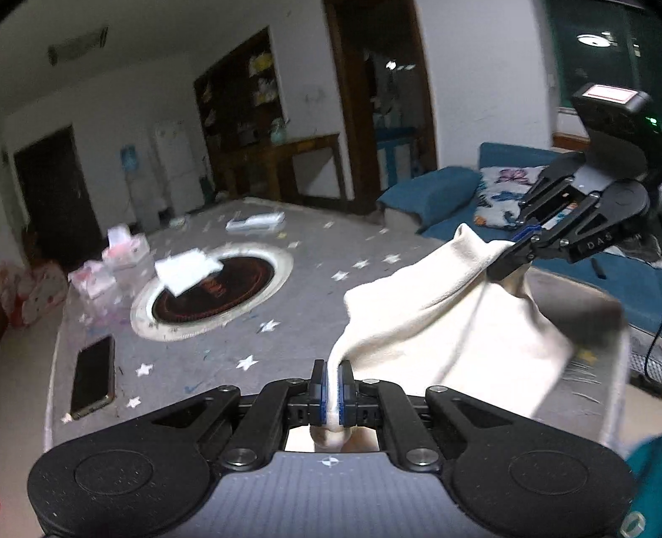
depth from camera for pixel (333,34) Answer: about 81.4 in
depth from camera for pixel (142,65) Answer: about 133.0 in
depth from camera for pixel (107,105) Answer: about 127.9 in
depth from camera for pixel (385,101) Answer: about 138.8 in
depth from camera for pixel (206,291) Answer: about 20.2 in
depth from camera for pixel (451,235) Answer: about 50.6 in
